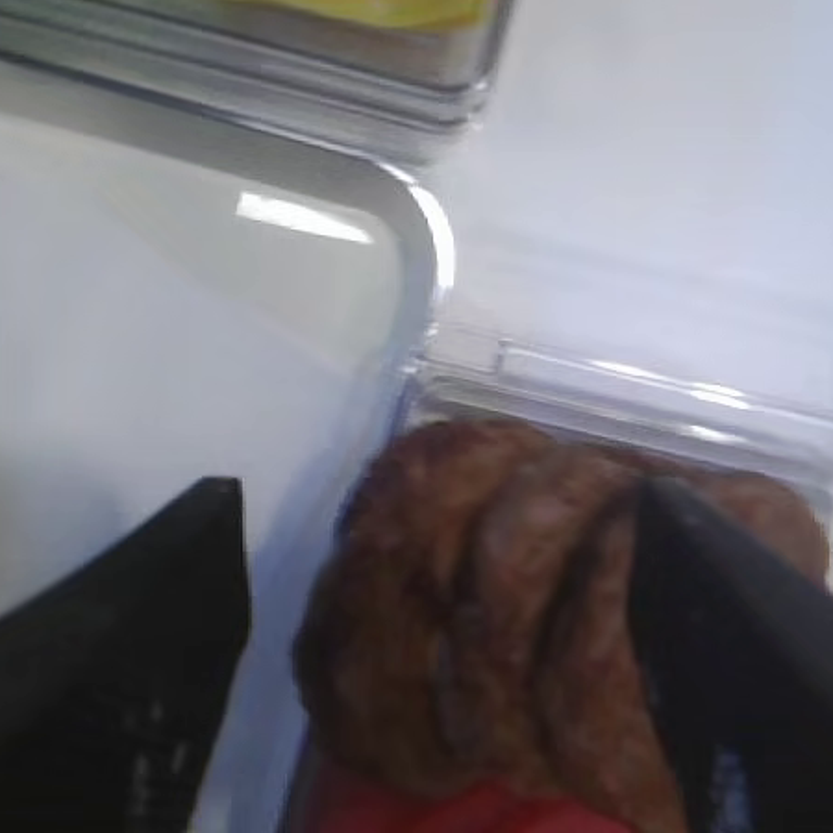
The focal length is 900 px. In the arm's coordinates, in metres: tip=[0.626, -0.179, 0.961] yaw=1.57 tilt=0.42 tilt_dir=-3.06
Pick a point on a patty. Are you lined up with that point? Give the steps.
Patty: at (378, 611)
Going straight down, the gripper lands at: (450, 489)
Error right in the image ≈ -0.015 m
Error up in the image ≈ -0.025 m
Image right, in the arm's axes = (cos(yaw), sin(yaw)) = (cos(1.57), sin(1.57)) = (0.001, 1.000)
Image up, in the arm's axes = (-sin(yaw), cos(yaw)) = (-1.000, 0.001)
Move = error right · image right + error up · image up = -0.015 · (0.001, 1.000) + (-0.025) · (-1.000, 0.001) = (0.025, -0.015) m
Target = tip + move = (0.626, -0.179) + (0.025, -0.015) = (0.651, -0.194) m
Distance to move = √(0.025² + (-0.015)²) = 0.029 m
Lined up (within 0.02 m)? 0.029 ≥ 0.02, so no
